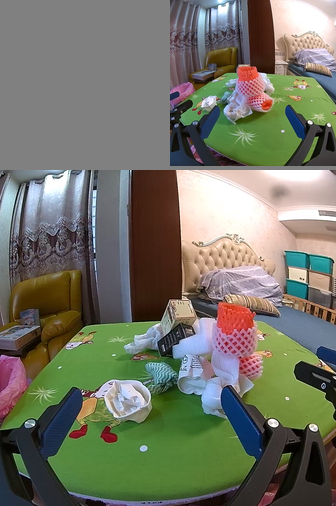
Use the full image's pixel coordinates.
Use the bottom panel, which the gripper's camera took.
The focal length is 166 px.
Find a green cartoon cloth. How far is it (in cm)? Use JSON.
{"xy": [178, 446], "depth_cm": 18.3}
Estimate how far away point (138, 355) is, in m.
0.412
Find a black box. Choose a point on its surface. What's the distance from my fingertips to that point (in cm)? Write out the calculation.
Where the fingertips would meet: pixel (152, 384), depth ≈ 13.1 cm
Black box: pixel (175, 339), depth ≈ 34.3 cm
Forward = object depth - fingertip depth = 34.3 - 13.1 = 21.2 cm
Right of the fingertips ≈ 4.7 cm
Down from the fingertips ≈ -4.0 cm
Distance = sqrt(forward^2 + right^2 + down^2) = sqrt(21.2^2 + 4.7^2 + (-4.0)^2) = 22.1 cm
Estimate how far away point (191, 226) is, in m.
1.815
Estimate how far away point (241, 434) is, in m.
0.075
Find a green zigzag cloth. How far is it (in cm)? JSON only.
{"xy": [160, 378], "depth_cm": 27.6}
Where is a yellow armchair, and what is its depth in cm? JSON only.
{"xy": [49, 314], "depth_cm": 133.9}
